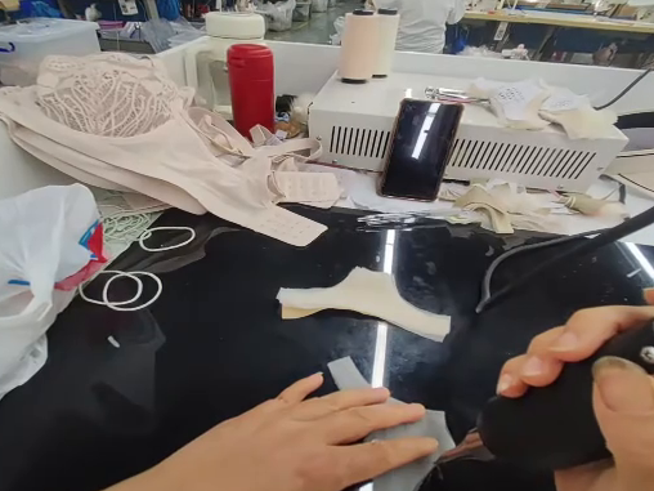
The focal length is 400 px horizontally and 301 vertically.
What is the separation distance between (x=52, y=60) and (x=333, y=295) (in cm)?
39.1

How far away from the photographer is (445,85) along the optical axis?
60.2cm

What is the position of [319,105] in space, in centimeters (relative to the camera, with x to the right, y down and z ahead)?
(-1.0, -24.5, 53.0)

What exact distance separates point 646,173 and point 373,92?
42.5cm

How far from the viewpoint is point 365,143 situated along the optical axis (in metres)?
0.555

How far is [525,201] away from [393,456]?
15.97 inches

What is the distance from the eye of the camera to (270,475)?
188mm

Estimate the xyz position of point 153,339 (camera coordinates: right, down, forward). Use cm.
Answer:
(-18.4, 13.3, 41.5)

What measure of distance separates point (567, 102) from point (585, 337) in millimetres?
500

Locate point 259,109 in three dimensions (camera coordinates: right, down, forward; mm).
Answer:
(-100, -267, 596)

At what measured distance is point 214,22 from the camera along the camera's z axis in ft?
2.053

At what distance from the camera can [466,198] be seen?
1.681 ft

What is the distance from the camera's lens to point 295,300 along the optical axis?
0.338 meters

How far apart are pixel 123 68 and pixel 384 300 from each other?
374 mm

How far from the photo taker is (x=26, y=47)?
5.710 feet

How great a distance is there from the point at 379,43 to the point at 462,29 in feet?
9.109

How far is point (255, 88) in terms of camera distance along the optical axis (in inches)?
22.30

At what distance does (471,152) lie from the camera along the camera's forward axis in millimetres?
528
